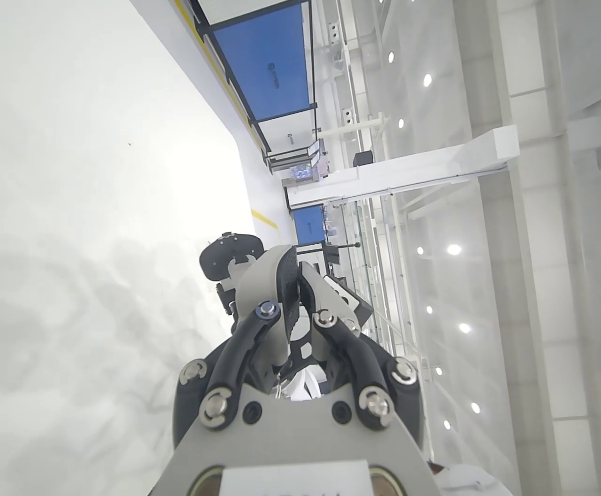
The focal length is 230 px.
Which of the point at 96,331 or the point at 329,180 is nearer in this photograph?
the point at 96,331

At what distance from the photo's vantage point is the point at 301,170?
3698 millimetres

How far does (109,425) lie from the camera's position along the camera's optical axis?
0.18 metres

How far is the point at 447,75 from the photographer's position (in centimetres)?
255.6

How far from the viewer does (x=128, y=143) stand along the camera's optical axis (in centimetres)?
25.4

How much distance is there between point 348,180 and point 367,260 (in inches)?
89.69

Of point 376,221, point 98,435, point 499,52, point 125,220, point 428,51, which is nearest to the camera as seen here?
point 98,435

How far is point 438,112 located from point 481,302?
2.57 meters

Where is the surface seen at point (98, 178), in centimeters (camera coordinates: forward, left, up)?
(21.1, 19.7, 8.4)

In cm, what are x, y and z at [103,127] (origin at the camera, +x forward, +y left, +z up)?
(22.2, 20.4, 14.4)

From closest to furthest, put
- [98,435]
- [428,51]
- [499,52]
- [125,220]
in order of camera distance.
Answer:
1. [98,435]
2. [125,220]
3. [499,52]
4. [428,51]

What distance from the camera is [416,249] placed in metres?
4.00

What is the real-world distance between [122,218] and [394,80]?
4.85 m

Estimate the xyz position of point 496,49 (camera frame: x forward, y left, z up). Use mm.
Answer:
(1889, -1931, 2056)

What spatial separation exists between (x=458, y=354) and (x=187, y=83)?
14.516ft

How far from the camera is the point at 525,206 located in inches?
75.82

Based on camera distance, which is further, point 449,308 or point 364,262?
point 364,262

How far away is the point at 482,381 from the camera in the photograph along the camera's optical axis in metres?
2.94

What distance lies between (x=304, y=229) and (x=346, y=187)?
123.7 cm

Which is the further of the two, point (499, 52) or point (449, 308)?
point (449, 308)

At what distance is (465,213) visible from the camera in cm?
284.1

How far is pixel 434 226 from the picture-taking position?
3.46 meters

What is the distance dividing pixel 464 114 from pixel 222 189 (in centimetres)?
330.2
